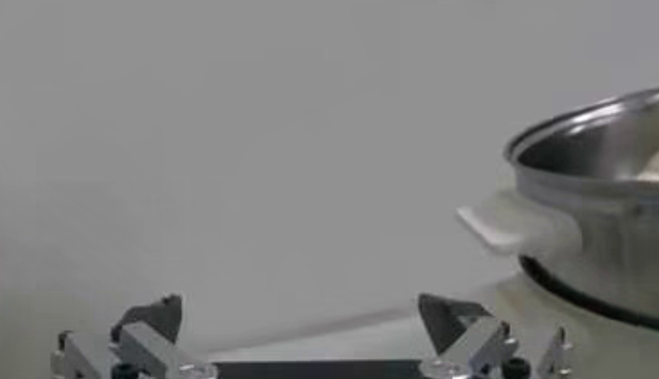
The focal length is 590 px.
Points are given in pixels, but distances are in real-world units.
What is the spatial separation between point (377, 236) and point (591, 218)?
391mm

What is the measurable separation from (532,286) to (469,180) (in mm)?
317

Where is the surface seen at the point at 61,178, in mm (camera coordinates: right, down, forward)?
(-314, -12, 662)

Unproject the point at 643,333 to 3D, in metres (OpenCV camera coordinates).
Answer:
(0.145, 0.067, 0.292)

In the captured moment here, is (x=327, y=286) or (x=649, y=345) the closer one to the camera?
(x=649, y=345)

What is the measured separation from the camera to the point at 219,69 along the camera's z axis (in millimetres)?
639

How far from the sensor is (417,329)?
654 millimetres

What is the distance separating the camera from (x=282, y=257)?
68.6cm

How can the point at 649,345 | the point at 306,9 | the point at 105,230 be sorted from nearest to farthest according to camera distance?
the point at 649,345, the point at 306,9, the point at 105,230

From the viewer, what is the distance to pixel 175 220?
0.675 m

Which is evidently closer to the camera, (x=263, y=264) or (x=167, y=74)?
(x=167, y=74)

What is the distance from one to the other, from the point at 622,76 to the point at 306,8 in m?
0.344

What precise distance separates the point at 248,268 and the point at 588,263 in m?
0.441

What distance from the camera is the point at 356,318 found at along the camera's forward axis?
0.699 metres

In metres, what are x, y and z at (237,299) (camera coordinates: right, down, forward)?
(-0.110, 0.129, 0.696)

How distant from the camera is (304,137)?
2.156 feet

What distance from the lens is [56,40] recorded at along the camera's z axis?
2.060 feet

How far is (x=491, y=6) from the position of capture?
0.632 meters

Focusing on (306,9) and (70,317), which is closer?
(306,9)

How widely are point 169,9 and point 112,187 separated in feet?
0.700

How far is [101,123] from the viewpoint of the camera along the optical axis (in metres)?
0.649

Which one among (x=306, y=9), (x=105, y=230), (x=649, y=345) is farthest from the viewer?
(x=105, y=230)

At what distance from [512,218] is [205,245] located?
42.6cm
